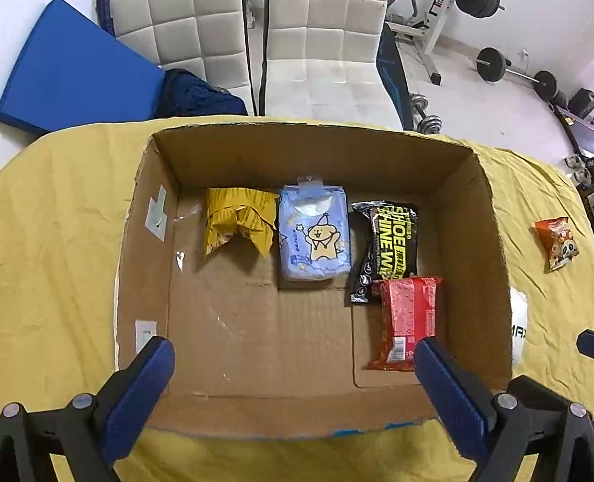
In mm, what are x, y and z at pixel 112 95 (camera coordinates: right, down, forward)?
(-407, -328, 503)

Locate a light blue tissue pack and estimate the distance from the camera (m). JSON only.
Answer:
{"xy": [315, 233], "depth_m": 0.296}

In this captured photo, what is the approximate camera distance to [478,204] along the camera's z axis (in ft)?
0.847

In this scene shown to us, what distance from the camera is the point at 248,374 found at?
269mm

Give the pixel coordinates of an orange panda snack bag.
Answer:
(557, 243)

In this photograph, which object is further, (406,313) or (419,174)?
(419,174)

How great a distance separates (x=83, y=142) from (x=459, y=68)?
227.9 centimetres

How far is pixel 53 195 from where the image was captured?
0.993ft

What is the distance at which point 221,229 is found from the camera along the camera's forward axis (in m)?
0.267

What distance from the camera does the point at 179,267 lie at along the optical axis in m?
0.296

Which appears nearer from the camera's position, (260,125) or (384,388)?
(260,125)

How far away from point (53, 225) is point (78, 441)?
36.9cm

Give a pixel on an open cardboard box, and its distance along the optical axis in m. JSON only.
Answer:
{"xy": [156, 263], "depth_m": 0.257}

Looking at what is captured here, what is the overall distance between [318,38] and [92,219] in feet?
2.863

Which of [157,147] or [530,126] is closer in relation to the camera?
[157,147]

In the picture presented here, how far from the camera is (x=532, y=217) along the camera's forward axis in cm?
37.5

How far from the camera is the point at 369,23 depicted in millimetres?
747

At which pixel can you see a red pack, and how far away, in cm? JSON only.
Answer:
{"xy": [407, 319], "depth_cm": 26.8}

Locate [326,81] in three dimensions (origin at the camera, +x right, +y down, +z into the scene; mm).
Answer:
(94, -506, 838)

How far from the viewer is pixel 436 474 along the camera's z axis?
24.1cm

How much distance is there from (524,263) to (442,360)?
0.395 meters

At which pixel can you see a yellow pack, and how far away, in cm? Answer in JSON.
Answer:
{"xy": [238, 224], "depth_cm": 26.4}

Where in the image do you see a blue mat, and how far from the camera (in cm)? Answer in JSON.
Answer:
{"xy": [75, 70], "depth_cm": 38.8}
